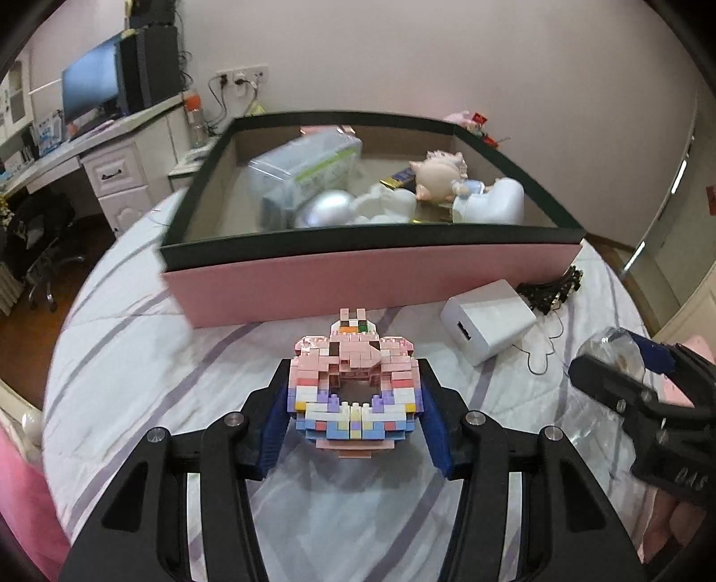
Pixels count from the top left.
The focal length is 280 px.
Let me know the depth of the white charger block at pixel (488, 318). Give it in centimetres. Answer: 14.1 cm
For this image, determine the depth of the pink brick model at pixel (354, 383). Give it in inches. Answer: 3.9 in
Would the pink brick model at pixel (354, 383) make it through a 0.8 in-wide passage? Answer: no
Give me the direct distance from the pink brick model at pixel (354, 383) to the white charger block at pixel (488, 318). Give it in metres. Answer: 0.088 m
